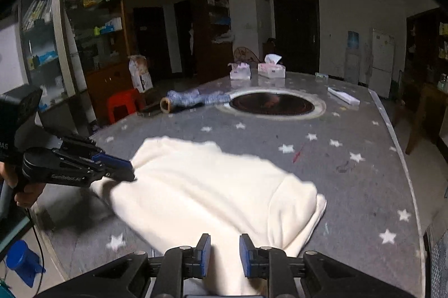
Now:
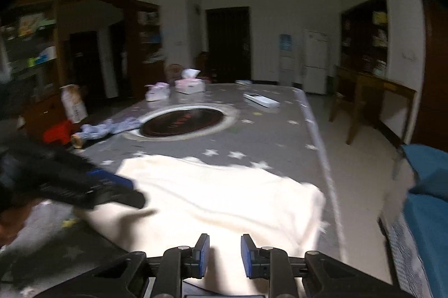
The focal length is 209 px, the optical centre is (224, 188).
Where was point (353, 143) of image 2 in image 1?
[411, 154]
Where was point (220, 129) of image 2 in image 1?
[312, 117]
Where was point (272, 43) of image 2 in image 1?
[340, 39]
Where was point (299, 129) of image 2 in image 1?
[380, 131]
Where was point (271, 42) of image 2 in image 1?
[339, 37]
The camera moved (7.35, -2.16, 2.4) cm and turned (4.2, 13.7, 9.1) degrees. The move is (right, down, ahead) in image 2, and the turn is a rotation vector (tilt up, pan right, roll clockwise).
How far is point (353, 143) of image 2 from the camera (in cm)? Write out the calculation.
In image 1: (411, 154)
Lens distortion: too large to triangulate
Estimated depth: about 184.8 cm
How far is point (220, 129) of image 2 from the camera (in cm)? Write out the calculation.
In image 1: (312, 117)
Lens distortion: too large to triangulate
Estimated depth: about 42.7 cm
